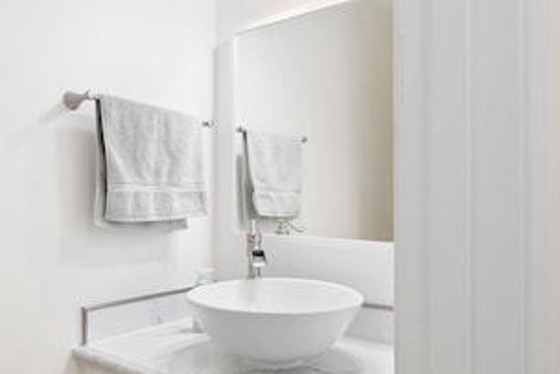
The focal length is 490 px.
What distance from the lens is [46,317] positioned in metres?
1.20

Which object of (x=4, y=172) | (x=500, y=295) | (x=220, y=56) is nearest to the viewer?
(x=500, y=295)

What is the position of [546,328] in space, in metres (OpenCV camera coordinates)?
(0.26, 0.14, 0.53)

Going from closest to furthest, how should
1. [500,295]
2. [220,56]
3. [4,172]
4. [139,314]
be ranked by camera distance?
[500,295] → [4,172] → [139,314] → [220,56]

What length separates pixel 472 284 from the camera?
1.78ft

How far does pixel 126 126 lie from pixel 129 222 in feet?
0.90

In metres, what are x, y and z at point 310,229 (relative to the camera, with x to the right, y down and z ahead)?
(0.08, 0.14, 1.64)

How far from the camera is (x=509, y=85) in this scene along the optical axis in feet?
1.74

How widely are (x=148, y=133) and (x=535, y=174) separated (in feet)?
3.64

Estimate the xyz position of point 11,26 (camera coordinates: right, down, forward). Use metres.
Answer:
(-0.68, -0.41, 1.16)

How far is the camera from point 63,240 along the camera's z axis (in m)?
1.26

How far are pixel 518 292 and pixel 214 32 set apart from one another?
1.55 m

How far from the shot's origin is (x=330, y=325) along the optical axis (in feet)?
3.58

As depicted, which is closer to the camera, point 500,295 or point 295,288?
point 500,295

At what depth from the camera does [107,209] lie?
130 centimetres

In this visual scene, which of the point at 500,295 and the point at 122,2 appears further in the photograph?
the point at 122,2

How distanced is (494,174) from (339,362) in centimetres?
84

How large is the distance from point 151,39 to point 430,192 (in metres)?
1.25

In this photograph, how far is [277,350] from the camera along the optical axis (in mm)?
1060

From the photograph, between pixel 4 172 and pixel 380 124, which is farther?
pixel 380 124

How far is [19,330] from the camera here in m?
1.14

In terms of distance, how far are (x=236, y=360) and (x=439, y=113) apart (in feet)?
2.87

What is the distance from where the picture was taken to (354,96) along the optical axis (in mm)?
1560
